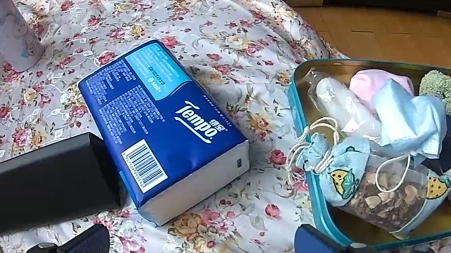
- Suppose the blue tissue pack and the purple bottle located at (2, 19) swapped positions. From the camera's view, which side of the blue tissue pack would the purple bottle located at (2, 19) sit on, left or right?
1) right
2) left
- 1) right
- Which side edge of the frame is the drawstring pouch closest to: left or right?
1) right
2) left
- 1) right
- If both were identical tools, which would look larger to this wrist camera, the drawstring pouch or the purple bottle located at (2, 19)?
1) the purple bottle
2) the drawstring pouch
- 2) the drawstring pouch
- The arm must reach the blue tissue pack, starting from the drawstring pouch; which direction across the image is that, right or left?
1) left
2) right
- 1) left
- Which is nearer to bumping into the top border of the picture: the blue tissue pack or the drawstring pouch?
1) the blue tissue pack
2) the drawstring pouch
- 1) the blue tissue pack
